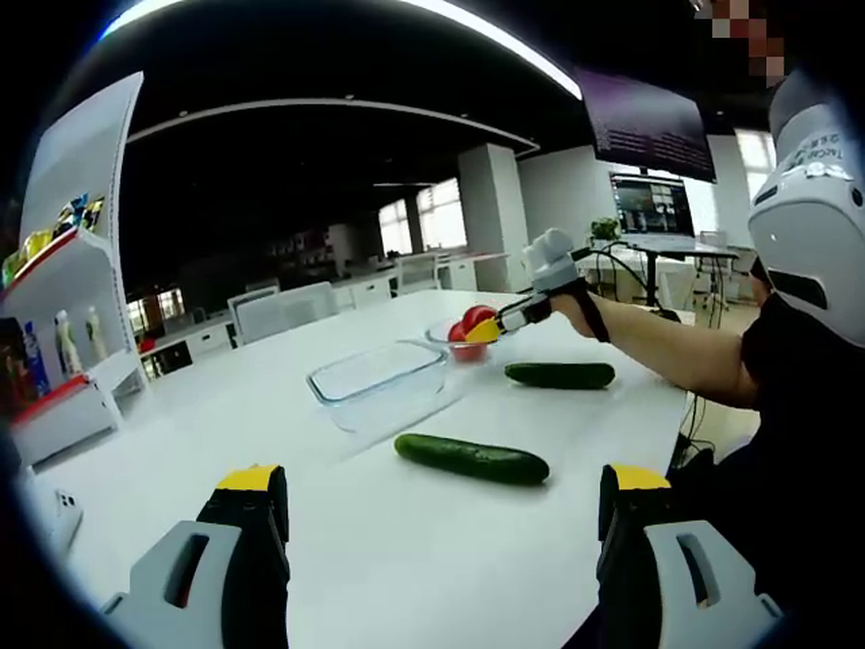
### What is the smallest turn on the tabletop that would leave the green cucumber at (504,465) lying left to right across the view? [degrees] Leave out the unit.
30

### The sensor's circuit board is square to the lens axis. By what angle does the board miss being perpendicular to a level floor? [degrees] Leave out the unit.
15

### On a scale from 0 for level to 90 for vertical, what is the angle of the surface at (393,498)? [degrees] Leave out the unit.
0

